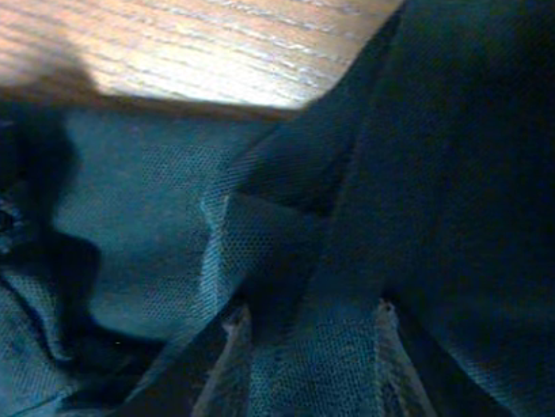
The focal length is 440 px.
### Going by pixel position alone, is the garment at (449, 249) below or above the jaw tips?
above

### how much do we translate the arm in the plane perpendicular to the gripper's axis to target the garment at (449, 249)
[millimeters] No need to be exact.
right 31 / up 13

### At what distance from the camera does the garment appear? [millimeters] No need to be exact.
100

